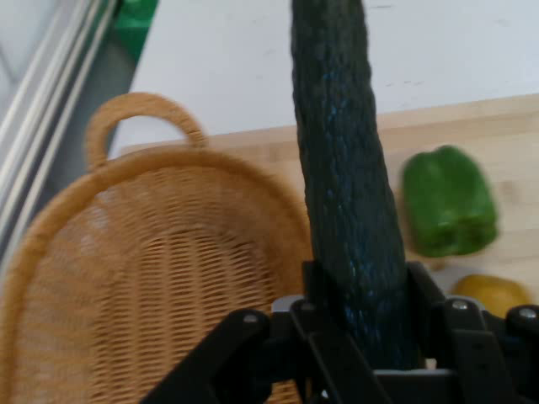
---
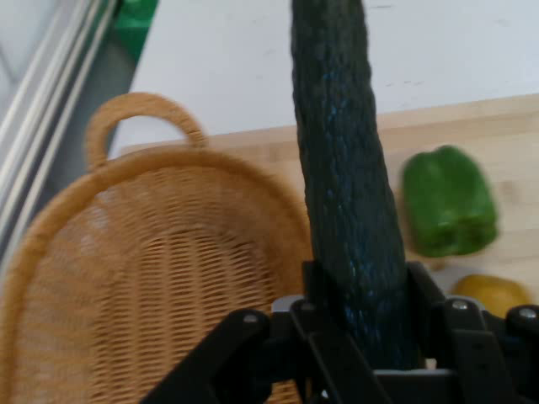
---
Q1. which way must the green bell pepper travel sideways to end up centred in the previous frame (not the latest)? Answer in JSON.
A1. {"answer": "left"}

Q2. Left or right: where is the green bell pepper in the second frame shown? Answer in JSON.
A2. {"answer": "right"}

